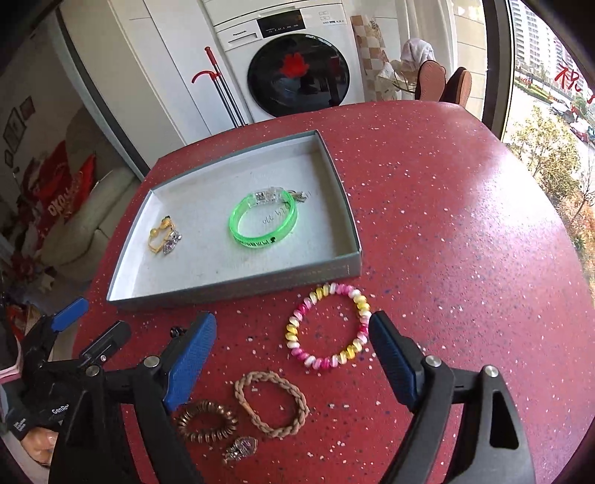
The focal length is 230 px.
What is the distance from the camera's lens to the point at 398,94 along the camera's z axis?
697mm

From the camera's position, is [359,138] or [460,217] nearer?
[460,217]

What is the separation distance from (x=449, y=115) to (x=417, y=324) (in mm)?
412

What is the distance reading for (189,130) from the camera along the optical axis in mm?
924

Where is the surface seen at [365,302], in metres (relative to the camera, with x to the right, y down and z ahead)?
(0.059, 0.038, 0.171)

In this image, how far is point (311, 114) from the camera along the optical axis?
1.319ft

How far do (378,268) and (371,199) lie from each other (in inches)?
3.45

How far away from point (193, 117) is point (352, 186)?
3.653 feet

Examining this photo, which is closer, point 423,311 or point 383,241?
point 423,311

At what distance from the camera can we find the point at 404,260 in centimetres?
18.9

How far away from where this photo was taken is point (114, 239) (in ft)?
1.18

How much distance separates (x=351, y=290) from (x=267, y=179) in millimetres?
192

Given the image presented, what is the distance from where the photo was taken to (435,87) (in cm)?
50.1

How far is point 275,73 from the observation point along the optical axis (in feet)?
2.78

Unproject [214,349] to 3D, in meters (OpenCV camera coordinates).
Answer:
(-0.070, 0.087, 0.189)

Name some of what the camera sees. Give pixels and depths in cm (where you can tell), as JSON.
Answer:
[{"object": "copper spiral tie", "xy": [206, 421]}, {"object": "shallow grey box", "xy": [238, 285], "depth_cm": 18.5}, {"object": "small charm", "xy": [241, 449]}, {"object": "green bangle", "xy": [263, 220]}, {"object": "pink-yellow spiral bracelet", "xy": [327, 326]}, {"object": "dark clip", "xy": [177, 330]}]

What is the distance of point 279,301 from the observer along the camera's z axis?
201 millimetres

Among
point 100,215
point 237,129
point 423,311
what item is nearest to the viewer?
point 423,311
